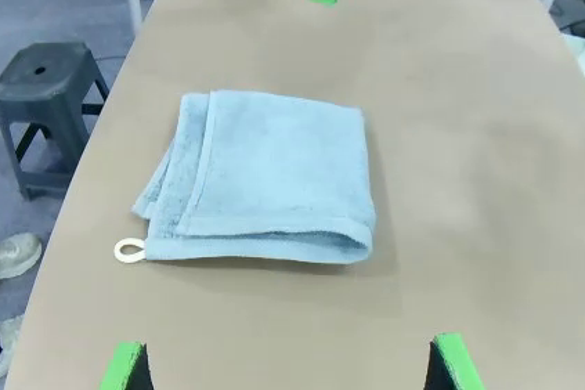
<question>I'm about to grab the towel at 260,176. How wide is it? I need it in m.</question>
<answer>About 0.195 meters, judging by the image.</answer>
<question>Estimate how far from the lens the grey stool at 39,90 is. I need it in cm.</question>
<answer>Maybe 121.9 centimeters.</answer>
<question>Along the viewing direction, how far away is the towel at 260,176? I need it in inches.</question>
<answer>Roughly 17.9 inches from the viewpoint.</answer>
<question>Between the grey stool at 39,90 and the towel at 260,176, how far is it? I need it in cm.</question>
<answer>Straight line: 104.6 centimeters.</answer>
